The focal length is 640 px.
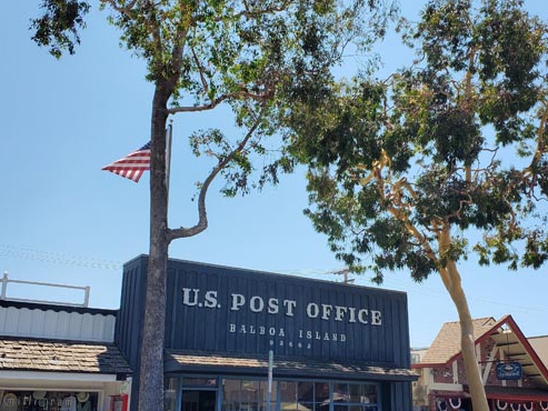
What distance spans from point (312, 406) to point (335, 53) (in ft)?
32.4

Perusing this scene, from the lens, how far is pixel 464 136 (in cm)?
1697

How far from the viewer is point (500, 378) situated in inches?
907

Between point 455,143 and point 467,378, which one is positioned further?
point 467,378

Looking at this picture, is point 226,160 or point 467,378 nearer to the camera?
point 226,160

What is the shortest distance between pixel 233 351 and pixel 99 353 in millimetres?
3565

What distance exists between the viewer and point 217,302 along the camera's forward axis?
17.6 metres

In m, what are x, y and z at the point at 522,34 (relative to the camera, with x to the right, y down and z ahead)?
(6.86, -4.70, 17.89)

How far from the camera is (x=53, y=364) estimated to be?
14.8 meters

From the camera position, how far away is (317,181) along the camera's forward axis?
69.8ft

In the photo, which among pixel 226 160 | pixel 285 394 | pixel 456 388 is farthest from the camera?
pixel 456 388

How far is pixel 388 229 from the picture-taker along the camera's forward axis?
1985cm

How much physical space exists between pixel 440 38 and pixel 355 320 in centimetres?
892

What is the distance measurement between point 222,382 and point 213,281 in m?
2.74

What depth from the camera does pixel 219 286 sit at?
17816mm

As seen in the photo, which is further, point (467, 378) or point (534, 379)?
point (534, 379)

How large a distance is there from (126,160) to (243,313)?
17.8 ft

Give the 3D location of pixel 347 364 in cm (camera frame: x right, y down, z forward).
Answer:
(219, 477, 1909)

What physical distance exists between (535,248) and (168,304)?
11.2 metres

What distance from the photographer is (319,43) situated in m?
15.8

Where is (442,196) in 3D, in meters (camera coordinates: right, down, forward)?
(4.61, -0.25, 17.58)

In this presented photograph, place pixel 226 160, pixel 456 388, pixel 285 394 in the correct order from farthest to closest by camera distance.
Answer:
pixel 456 388 > pixel 285 394 > pixel 226 160

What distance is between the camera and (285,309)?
61.6 feet
